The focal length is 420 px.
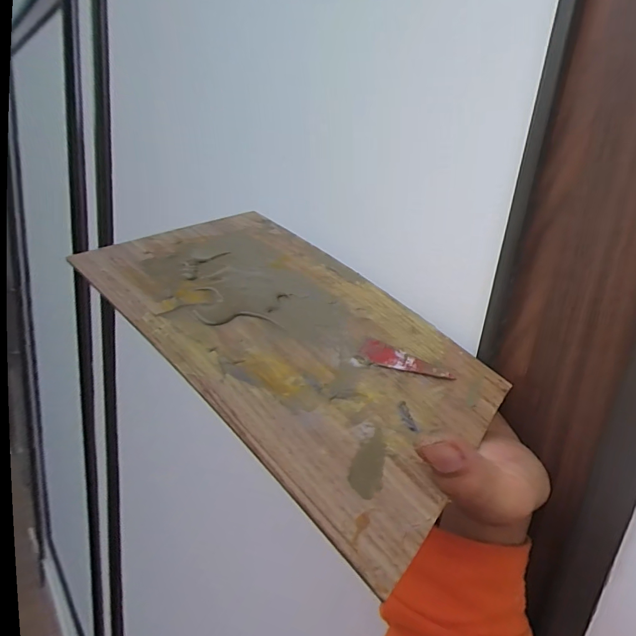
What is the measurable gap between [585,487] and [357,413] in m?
0.147

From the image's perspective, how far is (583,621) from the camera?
24.7cm

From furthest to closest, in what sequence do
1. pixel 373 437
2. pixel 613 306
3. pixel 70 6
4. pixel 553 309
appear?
pixel 70 6
pixel 553 309
pixel 613 306
pixel 373 437

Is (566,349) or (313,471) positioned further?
(566,349)

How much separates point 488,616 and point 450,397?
0.126 m

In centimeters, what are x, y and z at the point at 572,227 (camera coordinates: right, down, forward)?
(14.5, -5.1, 24.0)

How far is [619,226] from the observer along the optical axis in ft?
0.724

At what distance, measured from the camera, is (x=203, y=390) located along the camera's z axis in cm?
19.8

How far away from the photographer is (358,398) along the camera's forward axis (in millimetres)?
219

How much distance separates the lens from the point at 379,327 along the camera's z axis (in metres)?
0.268

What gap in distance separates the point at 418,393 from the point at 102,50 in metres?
0.869

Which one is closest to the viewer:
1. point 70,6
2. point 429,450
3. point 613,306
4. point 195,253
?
point 429,450

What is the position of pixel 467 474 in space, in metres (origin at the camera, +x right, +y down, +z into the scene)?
(0.064, 0.067, 0.180)

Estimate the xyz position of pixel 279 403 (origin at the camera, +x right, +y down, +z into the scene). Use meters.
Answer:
(-0.019, 0.042, 0.204)

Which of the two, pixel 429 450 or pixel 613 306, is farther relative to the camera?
pixel 613 306

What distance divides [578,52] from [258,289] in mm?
220

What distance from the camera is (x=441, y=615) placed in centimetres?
24.4

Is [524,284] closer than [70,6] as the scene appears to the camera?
Yes

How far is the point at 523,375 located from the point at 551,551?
0.110 meters

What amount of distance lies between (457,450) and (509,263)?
0.441ft

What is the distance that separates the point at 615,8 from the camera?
0.211 meters

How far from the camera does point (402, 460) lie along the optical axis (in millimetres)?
199

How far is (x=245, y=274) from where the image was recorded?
10.90 inches
